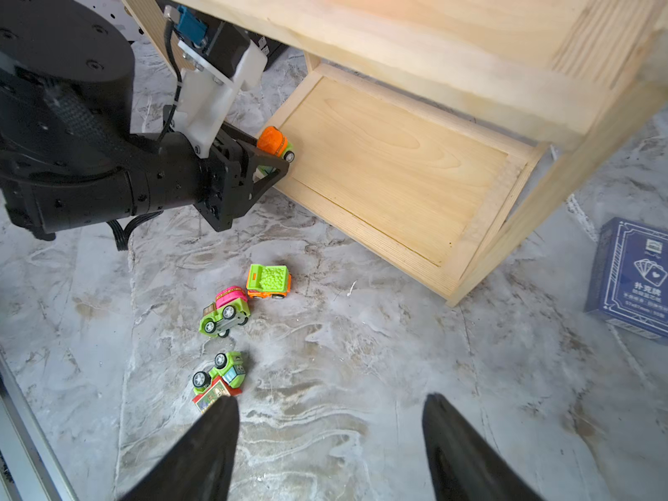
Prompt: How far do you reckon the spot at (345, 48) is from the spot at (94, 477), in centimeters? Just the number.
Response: 40.0

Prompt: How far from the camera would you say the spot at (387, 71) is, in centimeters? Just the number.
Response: 10.7

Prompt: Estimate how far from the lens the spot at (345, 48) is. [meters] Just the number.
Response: 0.112

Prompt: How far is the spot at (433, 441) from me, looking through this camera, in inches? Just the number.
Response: 3.5

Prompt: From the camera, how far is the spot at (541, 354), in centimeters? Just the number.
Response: 24.8

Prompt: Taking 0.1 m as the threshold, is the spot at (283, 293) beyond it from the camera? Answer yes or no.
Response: yes

